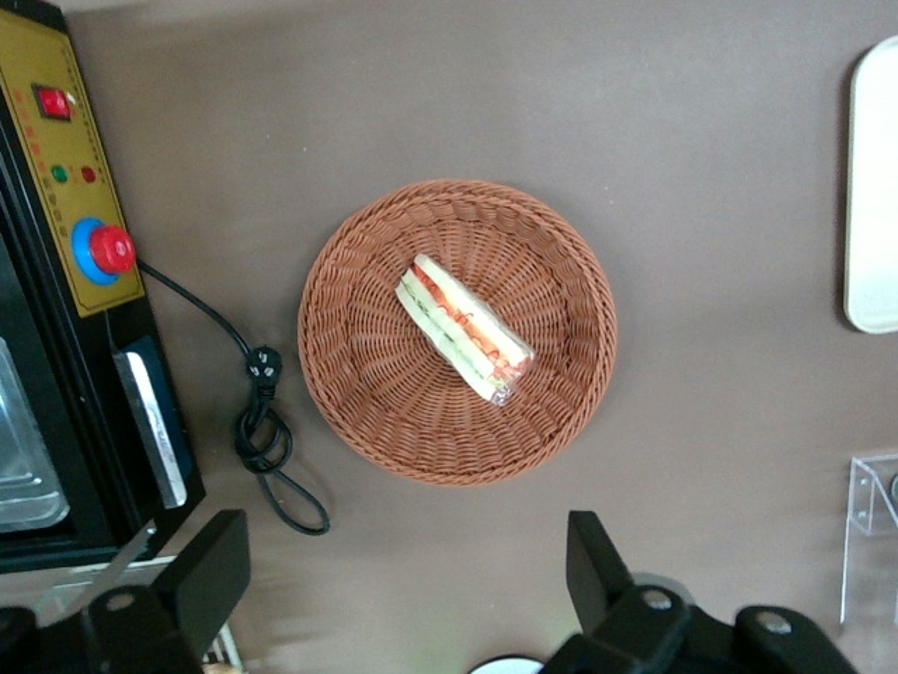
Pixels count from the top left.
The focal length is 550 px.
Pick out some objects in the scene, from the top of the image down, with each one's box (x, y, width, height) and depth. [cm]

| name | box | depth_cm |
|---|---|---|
| black toaster oven | [0, 0, 203, 573] | 45.9 |
| brown wicker basket | [299, 180, 317, 306] | 57.0 |
| wrapped sandwich | [396, 254, 139, 152] | 44.5 |
| black power cord | [138, 260, 192, 276] | 55.8 |

